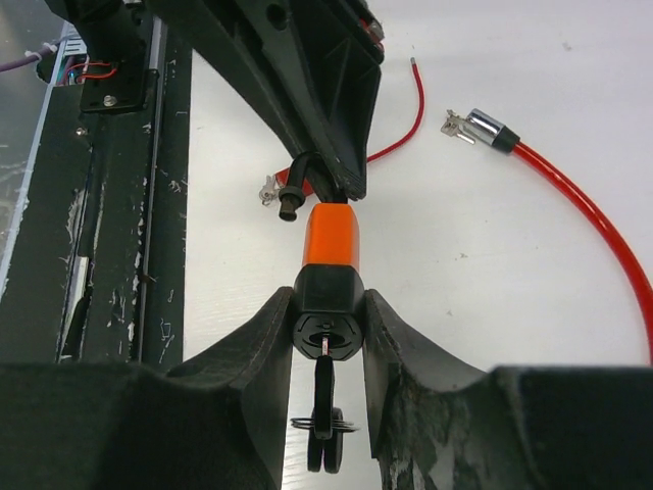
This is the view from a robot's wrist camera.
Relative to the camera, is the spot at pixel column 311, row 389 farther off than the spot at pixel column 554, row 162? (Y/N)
N
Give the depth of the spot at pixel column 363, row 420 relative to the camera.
roughly 31.8 centimeters
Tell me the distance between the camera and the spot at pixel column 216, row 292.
roughly 36.6 centimeters
